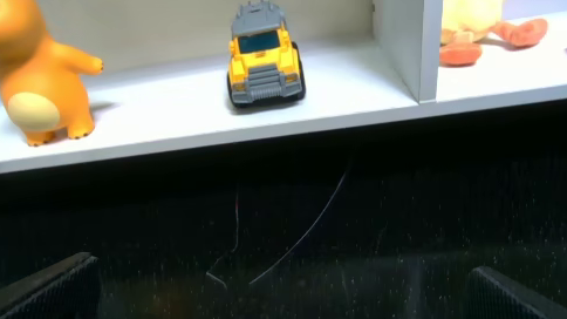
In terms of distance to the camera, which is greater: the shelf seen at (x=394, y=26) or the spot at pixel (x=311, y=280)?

The shelf seen at (x=394, y=26).

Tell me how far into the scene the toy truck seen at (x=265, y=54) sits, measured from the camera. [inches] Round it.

12 inches.

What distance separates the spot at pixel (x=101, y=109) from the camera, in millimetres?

378 millimetres.

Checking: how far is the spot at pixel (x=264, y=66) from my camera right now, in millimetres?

294 millimetres.

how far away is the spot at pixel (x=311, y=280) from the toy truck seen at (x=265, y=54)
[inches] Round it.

7 inches.

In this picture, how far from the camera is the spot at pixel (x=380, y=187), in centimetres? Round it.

36 centimetres.

